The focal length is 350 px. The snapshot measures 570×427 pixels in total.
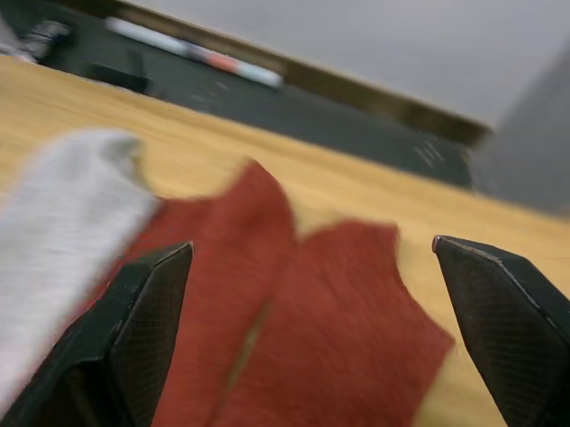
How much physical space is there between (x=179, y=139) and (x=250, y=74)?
2.985 ft

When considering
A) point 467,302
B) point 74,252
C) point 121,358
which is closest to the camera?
point 121,358

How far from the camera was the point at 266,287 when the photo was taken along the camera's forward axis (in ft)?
0.624

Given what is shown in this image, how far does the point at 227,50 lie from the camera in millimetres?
1077

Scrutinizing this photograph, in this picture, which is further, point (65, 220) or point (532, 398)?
point (65, 220)

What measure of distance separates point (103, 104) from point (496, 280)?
0.268 metres

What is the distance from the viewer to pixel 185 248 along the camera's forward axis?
0.101 metres

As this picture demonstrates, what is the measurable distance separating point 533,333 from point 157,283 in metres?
0.075

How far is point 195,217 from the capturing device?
20.6cm

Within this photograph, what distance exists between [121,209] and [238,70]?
965 mm

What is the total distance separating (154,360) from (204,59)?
114.9cm

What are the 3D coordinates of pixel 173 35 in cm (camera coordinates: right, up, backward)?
(-35.8, 56.9, -110.2)

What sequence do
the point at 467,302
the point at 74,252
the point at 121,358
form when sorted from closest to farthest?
the point at 121,358, the point at 467,302, the point at 74,252

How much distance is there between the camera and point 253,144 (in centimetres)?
24.0

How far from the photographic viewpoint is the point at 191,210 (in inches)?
8.20

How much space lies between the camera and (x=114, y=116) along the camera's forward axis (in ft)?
0.806

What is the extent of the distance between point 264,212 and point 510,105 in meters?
0.984

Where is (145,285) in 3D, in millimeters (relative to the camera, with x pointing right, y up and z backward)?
(-29, -15, -71)

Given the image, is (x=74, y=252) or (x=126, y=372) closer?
(x=126, y=372)

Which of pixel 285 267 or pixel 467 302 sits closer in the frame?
pixel 467 302

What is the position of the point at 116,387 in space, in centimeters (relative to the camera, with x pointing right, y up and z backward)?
(-2.9, -3.0, -5.9)

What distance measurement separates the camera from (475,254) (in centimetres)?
8.3

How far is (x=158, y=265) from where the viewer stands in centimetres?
7.9
